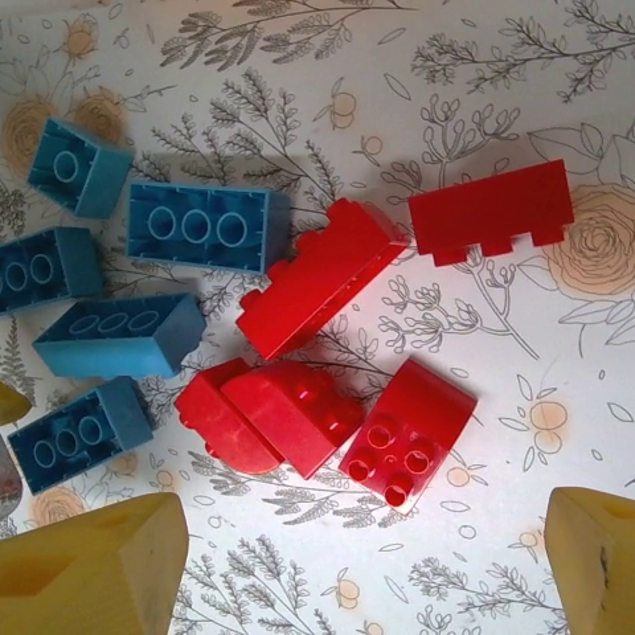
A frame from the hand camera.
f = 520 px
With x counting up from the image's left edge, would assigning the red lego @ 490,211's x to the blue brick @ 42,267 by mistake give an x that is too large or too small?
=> Too large
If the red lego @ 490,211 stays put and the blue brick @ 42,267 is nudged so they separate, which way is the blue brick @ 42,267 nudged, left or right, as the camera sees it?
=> Left
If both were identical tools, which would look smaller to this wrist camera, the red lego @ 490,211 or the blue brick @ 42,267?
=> The blue brick
